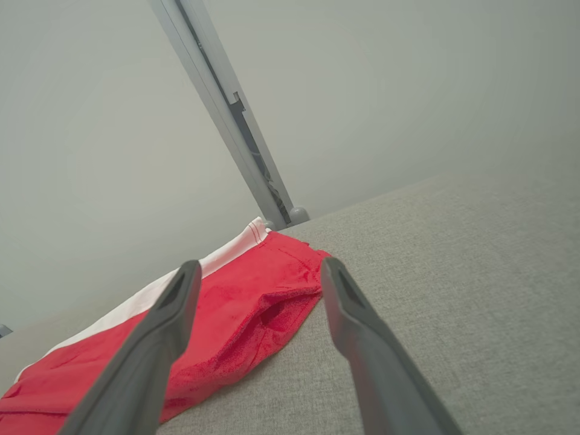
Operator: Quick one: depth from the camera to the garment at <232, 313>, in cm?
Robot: About 22.0 cm
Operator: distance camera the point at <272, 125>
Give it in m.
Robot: About 0.562 m
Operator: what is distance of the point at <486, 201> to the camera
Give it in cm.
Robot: About 26.9 cm
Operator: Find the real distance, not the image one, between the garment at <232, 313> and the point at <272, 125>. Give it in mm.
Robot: About 421 mm
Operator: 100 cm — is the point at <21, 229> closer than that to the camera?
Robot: Yes
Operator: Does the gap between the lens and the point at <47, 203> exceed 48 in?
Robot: No
